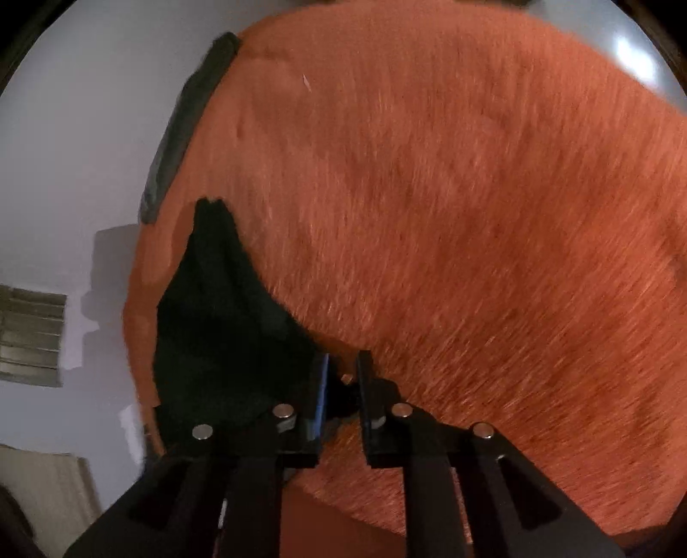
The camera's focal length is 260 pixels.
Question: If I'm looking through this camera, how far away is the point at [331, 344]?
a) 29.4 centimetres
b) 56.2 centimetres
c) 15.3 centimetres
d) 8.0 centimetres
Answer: c)

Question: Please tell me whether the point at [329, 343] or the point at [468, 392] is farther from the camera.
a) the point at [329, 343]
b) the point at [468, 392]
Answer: a)

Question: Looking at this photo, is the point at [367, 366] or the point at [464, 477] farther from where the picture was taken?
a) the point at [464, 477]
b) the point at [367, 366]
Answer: b)

